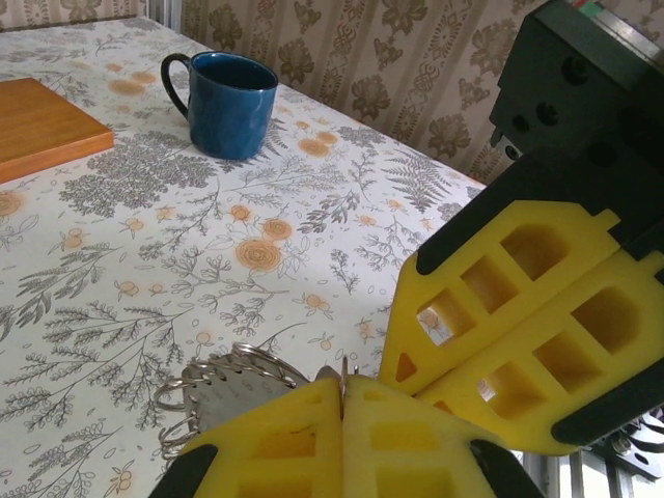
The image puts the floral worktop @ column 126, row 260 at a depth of 0.308 m.
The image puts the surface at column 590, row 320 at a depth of 0.085 m.
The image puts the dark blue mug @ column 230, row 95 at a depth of 0.384 m.
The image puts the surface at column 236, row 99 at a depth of 0.388 m.
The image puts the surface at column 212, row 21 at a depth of 0.694 m.
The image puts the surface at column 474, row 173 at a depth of 0.642 m.
